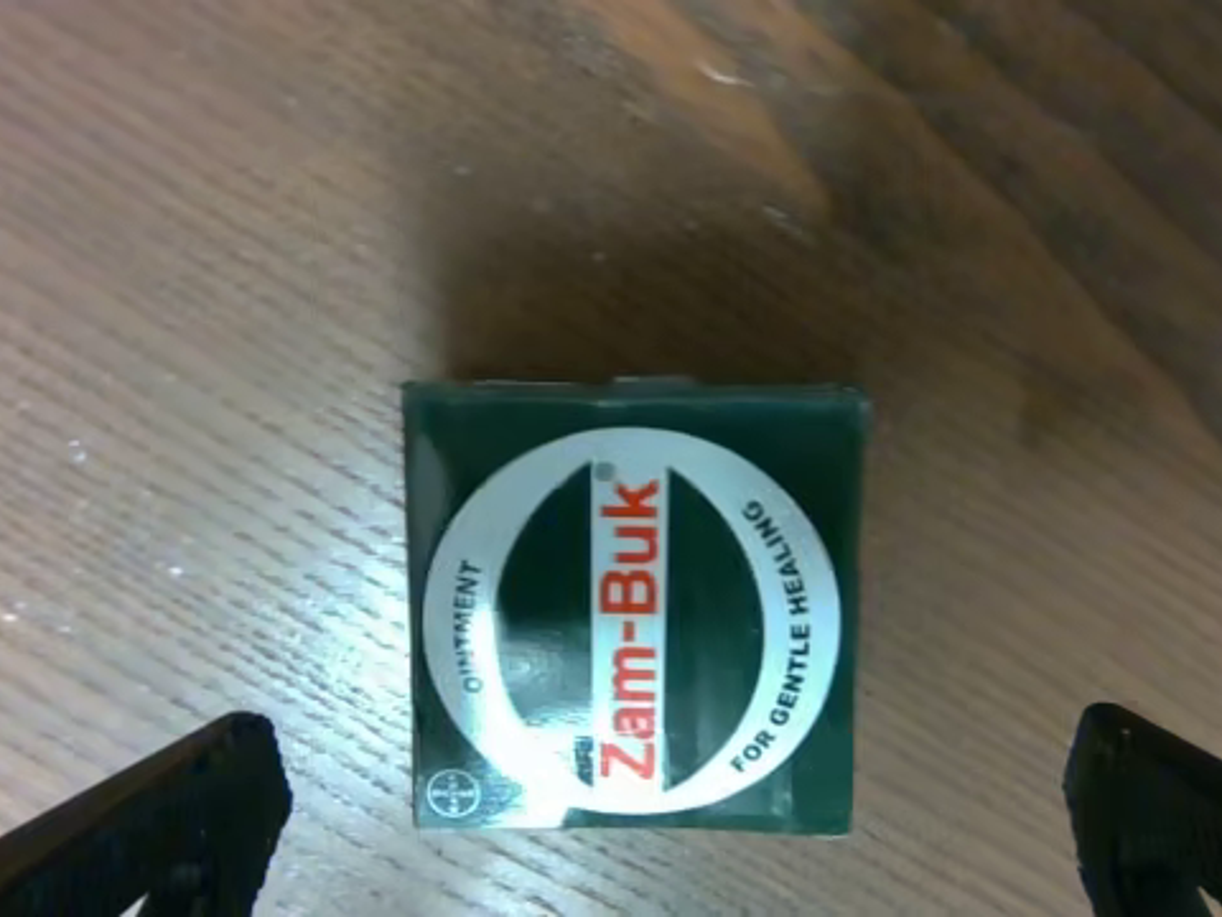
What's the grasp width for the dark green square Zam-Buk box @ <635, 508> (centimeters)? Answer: 5.9cm
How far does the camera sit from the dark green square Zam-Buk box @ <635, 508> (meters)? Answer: 0.109m
